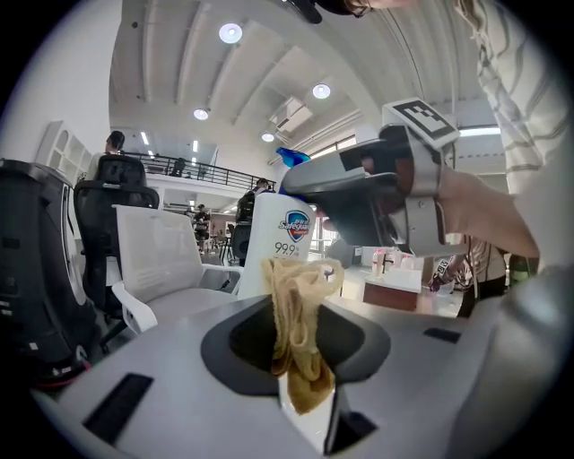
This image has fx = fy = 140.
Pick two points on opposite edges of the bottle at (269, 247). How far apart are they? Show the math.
True span ≈ 5.9 cm
Edges: (249, 243), (307, 255)
Span in pixels = sqrt((307 - 249)^2 + (255 - 243)^2) = 59 px
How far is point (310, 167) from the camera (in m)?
0.113
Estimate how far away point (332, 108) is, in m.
3.730
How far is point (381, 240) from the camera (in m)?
0.133
